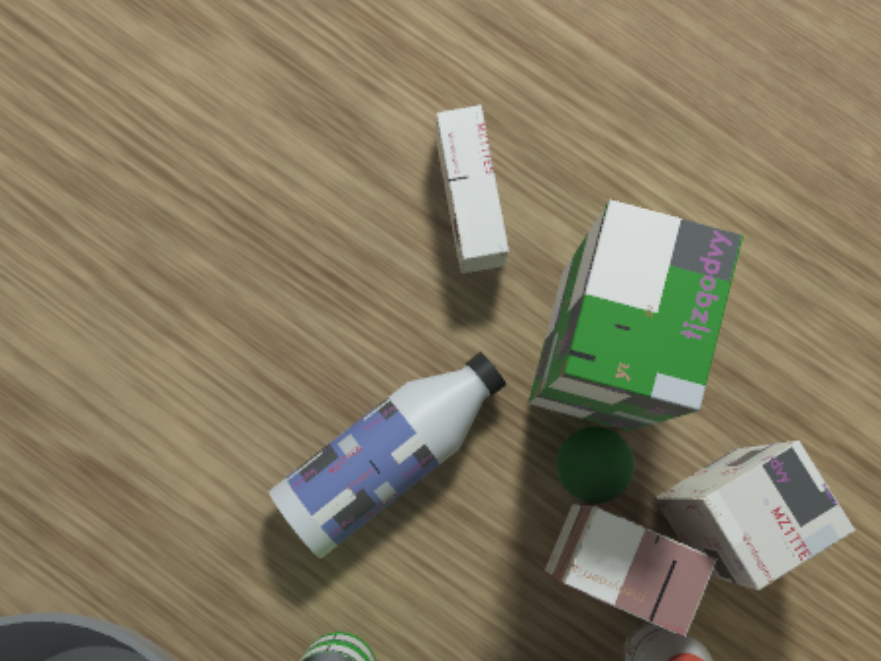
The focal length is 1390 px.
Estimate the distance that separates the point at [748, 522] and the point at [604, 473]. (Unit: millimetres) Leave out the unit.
141
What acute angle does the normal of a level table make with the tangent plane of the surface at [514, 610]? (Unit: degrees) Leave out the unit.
90
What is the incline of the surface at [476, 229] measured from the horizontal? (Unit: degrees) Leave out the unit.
0
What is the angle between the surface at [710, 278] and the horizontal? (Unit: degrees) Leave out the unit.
0
